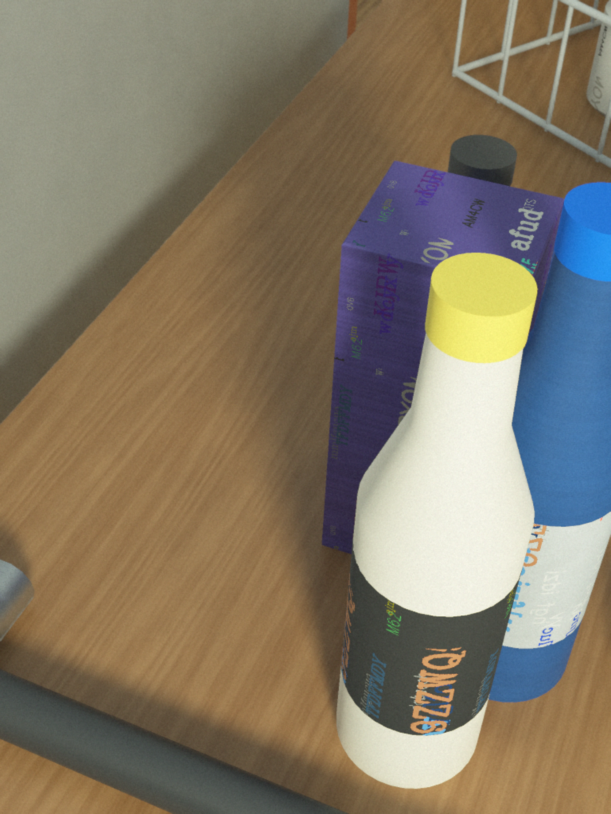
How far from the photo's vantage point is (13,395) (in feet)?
2.529

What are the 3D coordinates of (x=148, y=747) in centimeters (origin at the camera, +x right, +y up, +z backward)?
(-6.1, -13.2, -44.1)

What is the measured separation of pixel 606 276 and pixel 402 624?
13.4 cm

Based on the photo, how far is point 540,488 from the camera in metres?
0.400

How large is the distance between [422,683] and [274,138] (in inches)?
20.37

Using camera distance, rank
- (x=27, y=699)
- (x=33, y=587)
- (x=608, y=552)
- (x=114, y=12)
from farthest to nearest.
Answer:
(x=114, y=12) → (x=608, y=552) → (x=33, y=587) → (x=27, y=699)

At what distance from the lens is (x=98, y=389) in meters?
0.626

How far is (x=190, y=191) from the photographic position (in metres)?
0.944

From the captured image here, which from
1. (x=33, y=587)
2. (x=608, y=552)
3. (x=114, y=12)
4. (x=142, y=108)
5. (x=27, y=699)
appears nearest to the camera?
(x=27, y=699)

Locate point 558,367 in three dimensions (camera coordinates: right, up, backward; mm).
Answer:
(85, 13, -381)

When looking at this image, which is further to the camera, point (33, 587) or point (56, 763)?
point (33, 587)

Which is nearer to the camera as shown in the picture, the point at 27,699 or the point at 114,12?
the point at 27,699

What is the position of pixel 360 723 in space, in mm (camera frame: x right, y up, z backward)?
(22, -124, -445)

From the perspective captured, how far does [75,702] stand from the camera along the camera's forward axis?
45.9 cm

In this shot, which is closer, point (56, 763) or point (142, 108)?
point (56, 763)

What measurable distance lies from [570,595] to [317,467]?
179mm

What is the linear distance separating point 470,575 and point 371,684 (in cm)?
7.9

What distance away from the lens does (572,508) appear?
40.5 centimetres

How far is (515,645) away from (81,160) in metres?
0.465

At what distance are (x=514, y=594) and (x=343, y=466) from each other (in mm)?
129

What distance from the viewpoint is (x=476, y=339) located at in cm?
31.8

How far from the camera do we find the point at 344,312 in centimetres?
45.1

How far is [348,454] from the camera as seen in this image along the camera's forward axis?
50.2 cm
